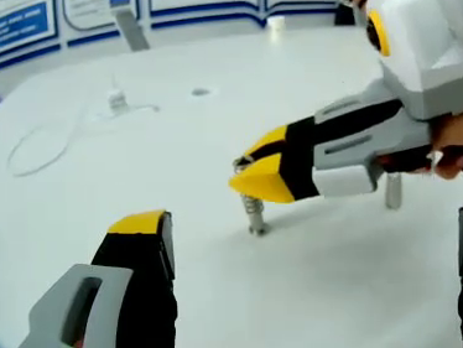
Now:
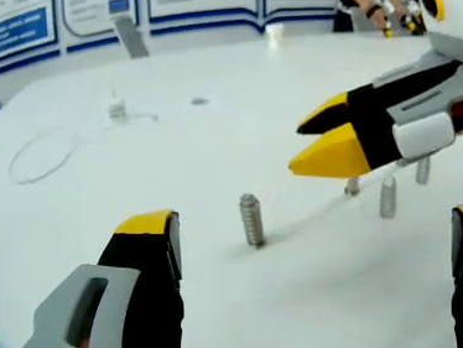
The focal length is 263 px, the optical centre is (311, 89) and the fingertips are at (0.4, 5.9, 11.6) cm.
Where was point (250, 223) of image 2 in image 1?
[251, 209]
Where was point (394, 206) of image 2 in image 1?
[399, 198]
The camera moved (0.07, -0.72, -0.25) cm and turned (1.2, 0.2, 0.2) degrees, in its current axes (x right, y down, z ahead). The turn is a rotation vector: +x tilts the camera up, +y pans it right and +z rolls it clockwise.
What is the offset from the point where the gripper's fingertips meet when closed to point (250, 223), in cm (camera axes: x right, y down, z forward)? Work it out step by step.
Match in image 1: (251, 209)
Lens distortion: too large to triangulate
Depth by eye ~ 18.8 cm
Right of the camera ~ -4.9 cm
Down from the camera ~ 10.8 cm
Offset = (right, down, depth) - fingertips = (-4.9, 10.8, 18.8) - (0.4, 5.9, 11.6) = (-5.3, 4.9, 7.2) cm
Between the fingers? no
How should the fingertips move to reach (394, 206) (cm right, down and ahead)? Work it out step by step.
Match in image 1: (399, 198)
Lens distortion: too large to triangulate
Depth by eye ~ 23.9 cm
Right of the camera ~ 8.4 cm
Down from the camera ~ 11.9 cm
Offset = (right, down, depth) - fingertips = (8.4, 11.9, 23.9) - (0.4, 5.9, 11.6) = (8.0, 6.0, 12.3) cm
Between the fingers? no
